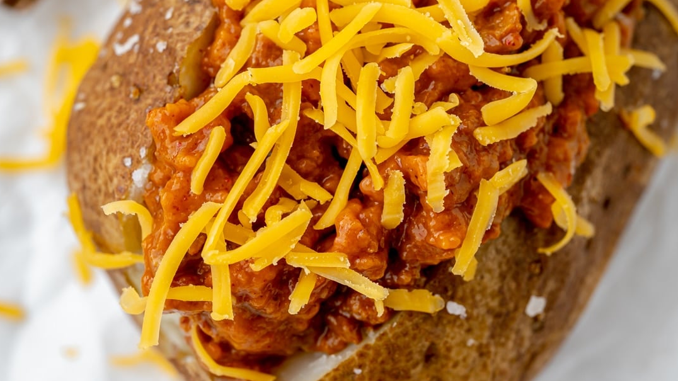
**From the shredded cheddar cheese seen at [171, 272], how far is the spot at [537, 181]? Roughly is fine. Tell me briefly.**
I get 3 inches.

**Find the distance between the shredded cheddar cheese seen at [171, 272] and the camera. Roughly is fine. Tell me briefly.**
7 inches or so.

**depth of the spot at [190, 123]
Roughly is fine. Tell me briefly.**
It's about 8 inches away.

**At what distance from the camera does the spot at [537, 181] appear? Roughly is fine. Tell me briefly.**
I'd estimate 8 inches.

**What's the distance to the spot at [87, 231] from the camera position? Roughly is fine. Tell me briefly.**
Roughly 9 inches from the viewpoint.

